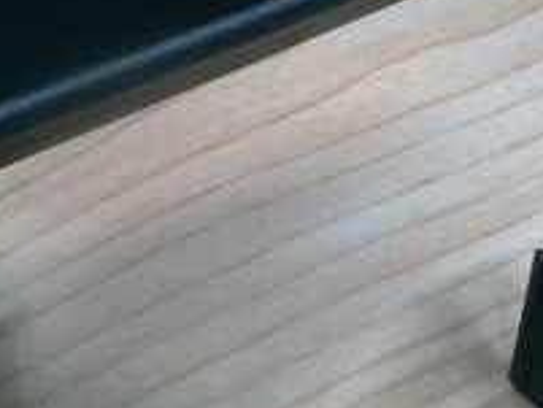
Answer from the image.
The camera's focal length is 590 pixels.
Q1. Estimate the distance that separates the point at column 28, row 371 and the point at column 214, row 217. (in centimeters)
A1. About 6.4 cm.

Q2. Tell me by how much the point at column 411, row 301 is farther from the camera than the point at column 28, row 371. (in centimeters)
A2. About 2.3 cm.

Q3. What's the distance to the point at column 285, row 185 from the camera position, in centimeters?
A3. About 17.0 cm.

